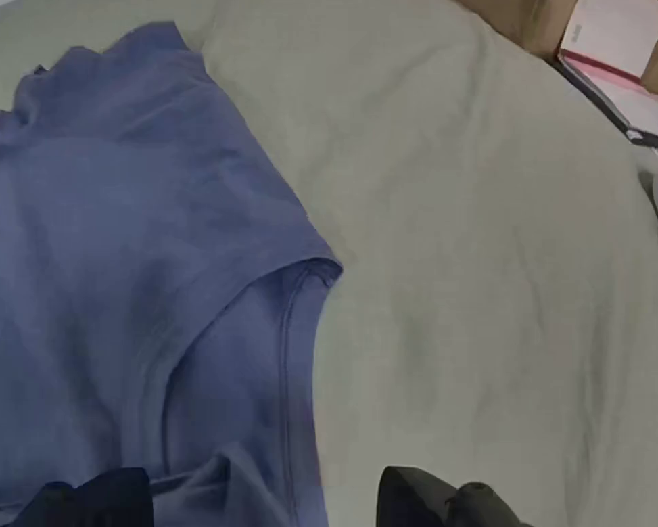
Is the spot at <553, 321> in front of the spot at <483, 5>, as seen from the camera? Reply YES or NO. YES
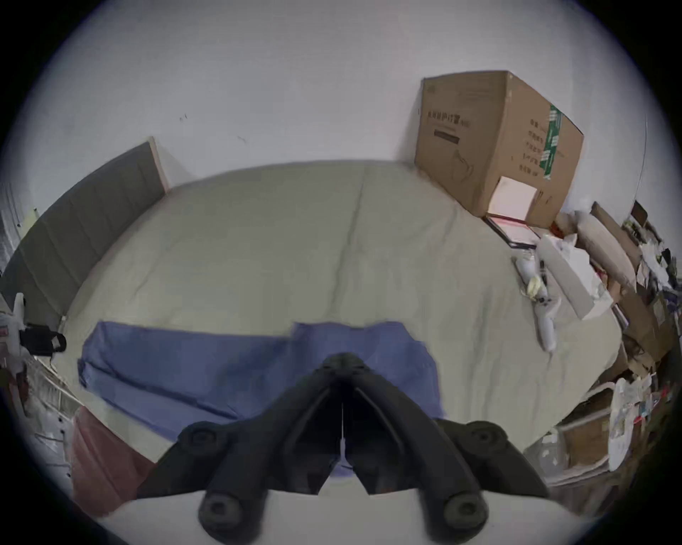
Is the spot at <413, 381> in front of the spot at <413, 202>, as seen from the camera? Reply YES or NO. YES
